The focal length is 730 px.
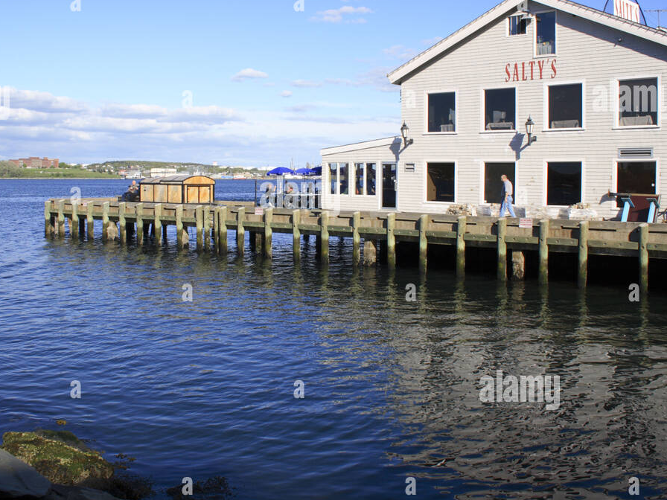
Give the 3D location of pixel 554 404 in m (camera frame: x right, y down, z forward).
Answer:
(3.79, 2.64, 12.81)

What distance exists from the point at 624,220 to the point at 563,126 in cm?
420

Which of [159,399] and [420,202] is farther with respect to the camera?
[420,202]

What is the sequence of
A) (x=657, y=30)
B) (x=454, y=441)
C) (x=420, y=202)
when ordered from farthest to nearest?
(x=420, y=202) → (x=657, y=30) → (x=454, y=441)

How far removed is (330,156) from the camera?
33307 millimetres

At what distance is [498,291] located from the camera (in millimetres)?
23746

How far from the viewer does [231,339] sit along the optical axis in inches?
702

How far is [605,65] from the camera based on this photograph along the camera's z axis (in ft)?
86.6

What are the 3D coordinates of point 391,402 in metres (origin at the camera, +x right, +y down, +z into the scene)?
(0.99, 2.65, 12.82)

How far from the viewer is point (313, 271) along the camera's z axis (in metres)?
29.3

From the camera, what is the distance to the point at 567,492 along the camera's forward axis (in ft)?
30.3

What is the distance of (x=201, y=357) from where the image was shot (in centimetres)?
1604

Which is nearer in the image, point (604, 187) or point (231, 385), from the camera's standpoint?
point (231, 385)

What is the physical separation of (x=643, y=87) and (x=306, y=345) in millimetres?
16326

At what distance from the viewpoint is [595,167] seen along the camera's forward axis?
26547 mm

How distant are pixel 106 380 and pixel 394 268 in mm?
15372

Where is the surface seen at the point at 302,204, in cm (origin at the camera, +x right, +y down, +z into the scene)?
(-156, -229, 3661)

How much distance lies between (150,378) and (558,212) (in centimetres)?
1792

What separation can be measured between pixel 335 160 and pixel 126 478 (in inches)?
984

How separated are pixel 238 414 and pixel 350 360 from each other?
13.5 feet

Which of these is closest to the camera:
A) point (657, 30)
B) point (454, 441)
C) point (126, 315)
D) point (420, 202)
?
point (454, 441)

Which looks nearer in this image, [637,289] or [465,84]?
[637,289]

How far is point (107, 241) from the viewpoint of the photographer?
39691 millimetres
